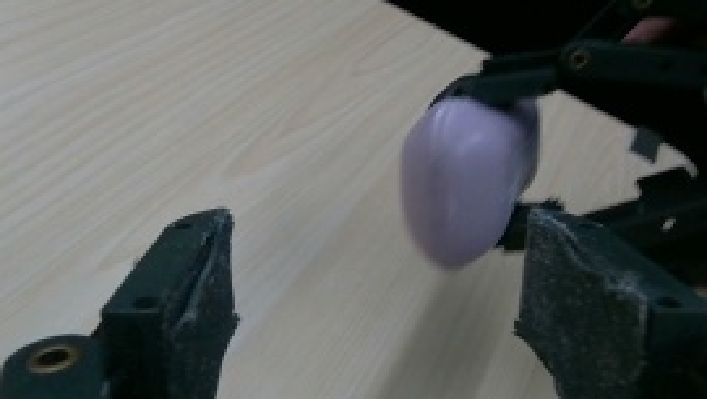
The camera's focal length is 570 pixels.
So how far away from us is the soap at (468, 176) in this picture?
165 millimeters
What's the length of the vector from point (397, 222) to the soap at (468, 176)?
154 millimeters
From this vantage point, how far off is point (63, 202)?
263 millimeters
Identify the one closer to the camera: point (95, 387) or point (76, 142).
point (95, 387)
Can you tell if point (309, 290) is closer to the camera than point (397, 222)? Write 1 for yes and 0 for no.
1
